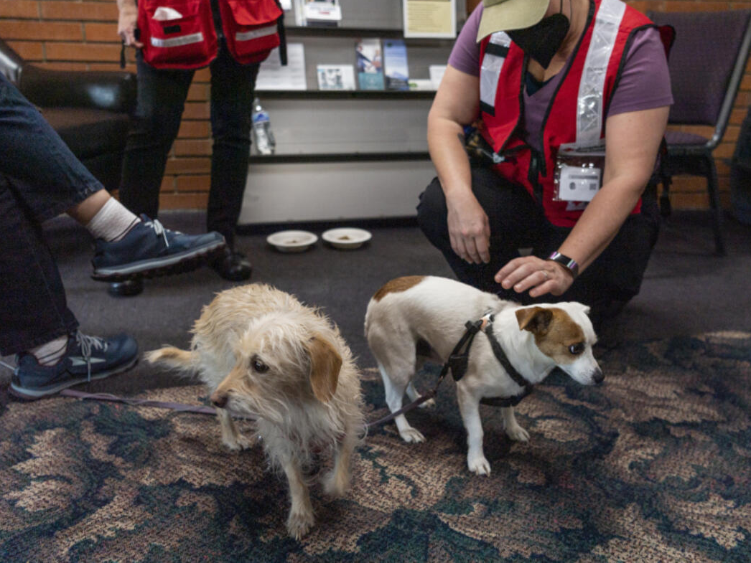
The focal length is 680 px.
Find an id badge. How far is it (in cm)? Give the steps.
Position in the image: (578, 173)
Edge pixels: (566, 201), (590, 147)
Size in pixels = sqrt((590 - 566)**2 + (201 - 147)**2) = 59 px
Actual size ~ 12.1 cm
Depth = focal length * actual size / size in pixels = 680 * 12.1 / 59 = 139.5 cm
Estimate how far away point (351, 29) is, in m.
2.738
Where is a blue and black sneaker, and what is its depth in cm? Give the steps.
Position in the image: (153, 252)
Edge pixels: (93, 260), (223, 243)
Size in pixels = sqrt((223 - 93)**2 + (260 - 243)**2) = 131 px
Actual size ~ 29.5 cm
Depth = focal length * actual size / size in pixels = 680 * 29.5 / 131 = 153.1 cm
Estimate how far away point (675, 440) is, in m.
1.302
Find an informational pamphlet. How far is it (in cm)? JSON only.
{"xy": [428, 1], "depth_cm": 273.3}
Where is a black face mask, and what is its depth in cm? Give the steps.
Position in the image: (543, 36)
Edge pixels: (524, 52), (566, 16)
Size in pixels = sqrt((566 - 524)**2 + (52 - 16)**2) = 55 px
Actual size ~ 10.6 cm
Depth = focal length * actual size / size in pixels = 680 * 10.6 / 55 = 131.1 cm
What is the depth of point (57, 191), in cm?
140.7
